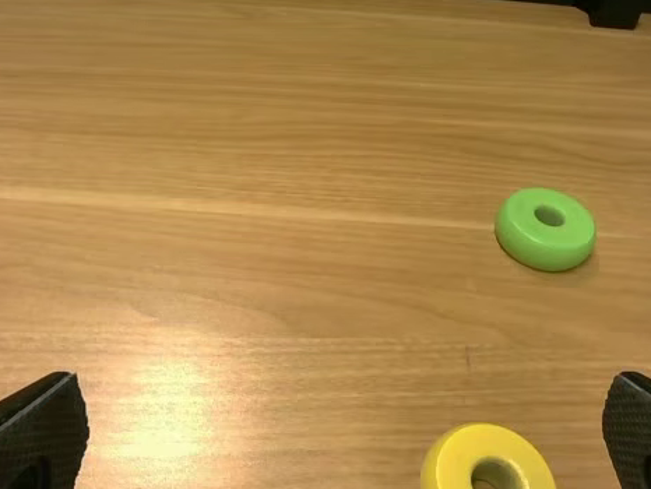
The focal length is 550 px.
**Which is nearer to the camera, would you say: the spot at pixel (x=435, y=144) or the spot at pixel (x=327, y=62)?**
The spot at pixel (x=435, y=144).

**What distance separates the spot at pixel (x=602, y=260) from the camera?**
29.9 cm.

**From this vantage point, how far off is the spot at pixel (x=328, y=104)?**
39.4 cm.

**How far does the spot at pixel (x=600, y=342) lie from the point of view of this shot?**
26.0 cm.

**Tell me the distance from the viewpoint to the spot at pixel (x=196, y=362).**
24.1 cm.

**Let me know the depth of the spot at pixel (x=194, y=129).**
36.3 cm.

